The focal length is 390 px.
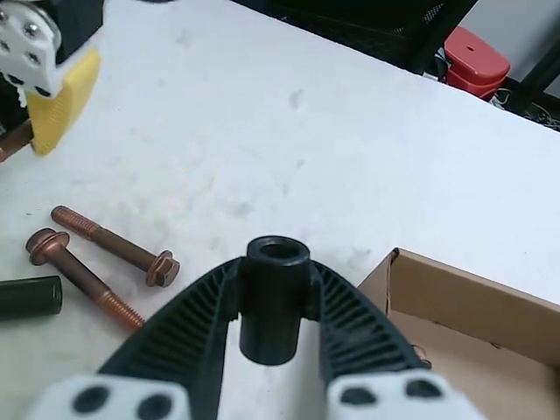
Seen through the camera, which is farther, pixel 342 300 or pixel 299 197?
pixel 299 197

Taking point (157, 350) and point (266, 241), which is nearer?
point (157, 350)

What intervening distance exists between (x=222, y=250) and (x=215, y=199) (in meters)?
0.041

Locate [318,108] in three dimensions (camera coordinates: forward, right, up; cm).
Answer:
(37.3, 2.8, 9.6)

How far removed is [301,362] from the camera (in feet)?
0.706

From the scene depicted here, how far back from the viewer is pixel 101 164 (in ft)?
0.839

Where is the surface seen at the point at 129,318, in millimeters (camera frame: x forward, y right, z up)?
(193, -77, -52)

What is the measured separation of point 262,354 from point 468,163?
0.337m

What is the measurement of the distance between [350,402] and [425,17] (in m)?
0.684

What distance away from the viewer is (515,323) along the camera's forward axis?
0.239 meters

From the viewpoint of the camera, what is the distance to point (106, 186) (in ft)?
0.810

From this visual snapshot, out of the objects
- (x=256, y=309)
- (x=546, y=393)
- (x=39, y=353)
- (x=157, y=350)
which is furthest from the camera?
(x=546, y=393)

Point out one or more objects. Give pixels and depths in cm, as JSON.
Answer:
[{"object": "upright sleeve", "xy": [273, 301], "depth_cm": 12.2}]

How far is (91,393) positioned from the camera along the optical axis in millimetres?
72

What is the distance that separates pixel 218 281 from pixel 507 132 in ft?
1.469

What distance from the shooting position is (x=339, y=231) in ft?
0.928

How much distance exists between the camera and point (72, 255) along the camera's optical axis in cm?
20.1

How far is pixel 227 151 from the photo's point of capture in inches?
11.78
